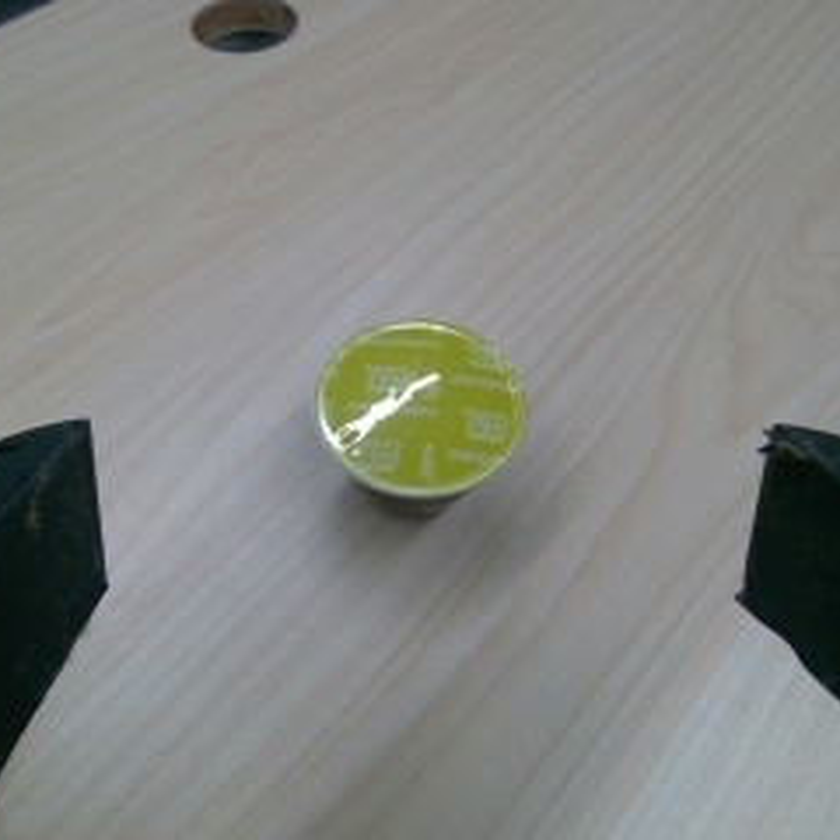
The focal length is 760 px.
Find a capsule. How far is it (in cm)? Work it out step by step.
Pixel: (421, 414)
Edge pixels: (351, 342), (487, 478)
Size in the image = √((487 − 351)² + (478 − 342)²) = 192 px
True size ≈ 5.0 cm
Distance from the camera = focal length × true size ÷ size in the image = 760 × 5.0 ÷ 192 = 19.8 cm
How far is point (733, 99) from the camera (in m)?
0.317
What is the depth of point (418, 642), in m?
0.195
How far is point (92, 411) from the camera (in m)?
0.235
